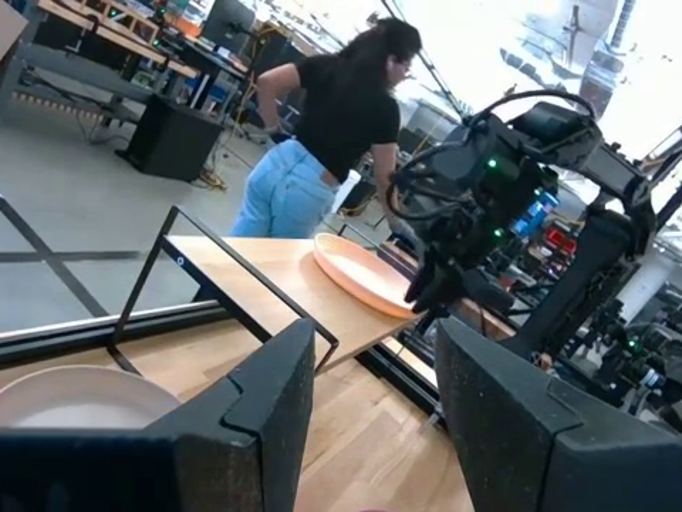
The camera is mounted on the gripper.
### How far must the end effector move forward until its tips are level with the off-white plate @ 67,397? Measure in cm.
Roughly 23.8 centimeters

### In which lateral direction, left or right, does the off-white plate @ 67,397 sit relative to the gripper?
Left

